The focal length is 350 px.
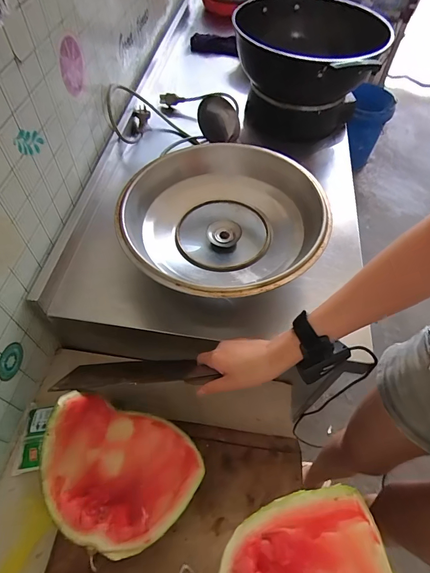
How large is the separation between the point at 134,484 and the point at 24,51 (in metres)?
0.611

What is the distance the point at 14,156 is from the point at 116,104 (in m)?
0.404

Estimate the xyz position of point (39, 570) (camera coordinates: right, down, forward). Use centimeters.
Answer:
(-24.1, 38.9, 47.7)

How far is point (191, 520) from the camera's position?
0.501 metres

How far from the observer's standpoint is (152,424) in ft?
1.729

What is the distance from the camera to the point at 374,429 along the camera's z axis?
60.1cm

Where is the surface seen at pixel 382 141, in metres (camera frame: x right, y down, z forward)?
(1.117, -0.963, 2.311)

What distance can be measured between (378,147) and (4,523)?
2.591 m

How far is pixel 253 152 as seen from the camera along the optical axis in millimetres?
670

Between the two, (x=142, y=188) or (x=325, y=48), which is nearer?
(x=142, y=188)

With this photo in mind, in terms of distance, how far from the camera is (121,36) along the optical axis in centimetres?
78.5

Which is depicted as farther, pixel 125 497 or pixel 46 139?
pixel 46 139

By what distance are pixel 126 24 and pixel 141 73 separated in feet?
0.432

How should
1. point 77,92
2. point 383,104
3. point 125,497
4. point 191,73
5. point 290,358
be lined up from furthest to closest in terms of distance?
point 383,104, point 191,73, point 77,92, point 125,497, point 290,358

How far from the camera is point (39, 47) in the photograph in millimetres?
491

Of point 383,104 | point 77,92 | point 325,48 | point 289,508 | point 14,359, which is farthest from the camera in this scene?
point 383,104

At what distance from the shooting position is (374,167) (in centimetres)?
209.3

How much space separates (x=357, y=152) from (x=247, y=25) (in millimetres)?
1344

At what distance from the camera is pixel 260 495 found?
0.517 m

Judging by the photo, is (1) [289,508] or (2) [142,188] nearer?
(1) [289,508]

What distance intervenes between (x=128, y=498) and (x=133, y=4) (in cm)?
100.7

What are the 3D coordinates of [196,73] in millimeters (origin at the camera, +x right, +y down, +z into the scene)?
(-60, -702, 1146)

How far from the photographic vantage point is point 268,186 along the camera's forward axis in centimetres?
67.1
